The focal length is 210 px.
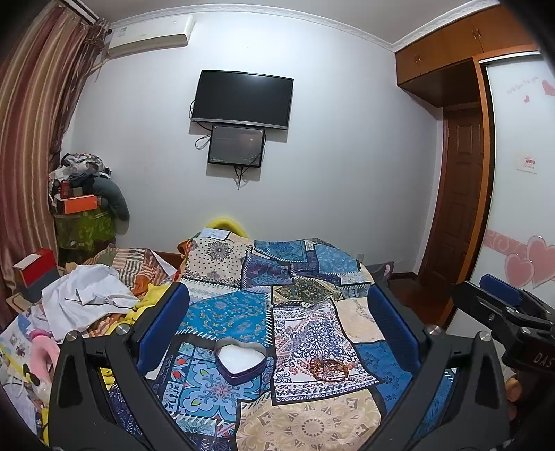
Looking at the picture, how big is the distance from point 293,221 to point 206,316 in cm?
136.2

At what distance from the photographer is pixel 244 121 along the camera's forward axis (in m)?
1.430

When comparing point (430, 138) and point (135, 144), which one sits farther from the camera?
point (430, 138)

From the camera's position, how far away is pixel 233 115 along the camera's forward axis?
1406 mm

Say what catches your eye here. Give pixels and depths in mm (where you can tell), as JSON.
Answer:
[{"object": "air conditioner", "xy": [151, 35]}, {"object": "heart-shaped tin", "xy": [242, 359], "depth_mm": 334}, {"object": "wooden door", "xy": [460, 194], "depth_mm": 1497}, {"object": "patchwork bedspread", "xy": [305, 312], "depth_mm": 513}, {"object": "smaller screen", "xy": [236, 146], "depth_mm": 1465}, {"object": "dark television", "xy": [242, 100], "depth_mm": 1388}]

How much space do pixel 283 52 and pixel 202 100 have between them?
0.814m

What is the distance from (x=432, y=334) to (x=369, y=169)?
1.915 meters

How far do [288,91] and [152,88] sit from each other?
115.0 cm

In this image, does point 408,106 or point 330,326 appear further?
point 408,106

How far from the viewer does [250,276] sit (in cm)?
81.3

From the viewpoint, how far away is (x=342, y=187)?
5.719ft

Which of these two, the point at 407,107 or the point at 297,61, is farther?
the point at 407,107

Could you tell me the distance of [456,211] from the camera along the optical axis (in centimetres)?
153.9

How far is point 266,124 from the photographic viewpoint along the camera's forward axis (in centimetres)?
146.4

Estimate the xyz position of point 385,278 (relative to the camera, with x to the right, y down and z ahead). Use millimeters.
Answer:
(932, 476, 1648)

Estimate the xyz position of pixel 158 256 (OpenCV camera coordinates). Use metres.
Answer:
(-0.644, 0.178, 1.010)

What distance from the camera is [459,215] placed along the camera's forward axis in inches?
59.23

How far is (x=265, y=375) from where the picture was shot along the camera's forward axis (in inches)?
12.46
